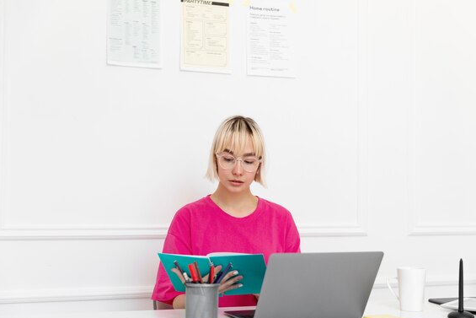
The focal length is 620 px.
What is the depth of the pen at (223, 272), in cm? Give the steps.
Edge pixels: (231, 263), (215, 283)
Real size across the view ≈ 6.8 cm
Size in pixels = √((231 − 215)² + (283 − 263)²) = 26 px
Depth = focal length × real size / size in pixels = 620 × 6.8 / 26 = 162.2 cm
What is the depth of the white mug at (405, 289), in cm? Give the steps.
Edge pixels: (405, 266), (405, 311)
Real size across the view ≈ 13.6 cm
Size in pixels = 311 − 266 = 45 px
Depth = focal length × real size / size in pixels = 620 × 13.6 / 45 = 187.4 cm
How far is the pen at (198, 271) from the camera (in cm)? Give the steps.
Edge pixels: (194, 261), (201, 283)
Real size across the view ≈ 5.9 cm
Size in pixels = √((201 − 194)² + (283 − 261)²) = 23 px
Depth = focal length × real size / size in pixels = 620 × 5.9 / 23 = 159.0 cm
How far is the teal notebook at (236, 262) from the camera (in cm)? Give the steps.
Edge pixels: (160, 263), (266, 263)
Real size across the view ≈ 28.3 cm
Size in pixels = 266 − 160 = 106 px
Depth = focal length × real size / size in pixels = 620 × 28.3 / 106 = 165.5 cm
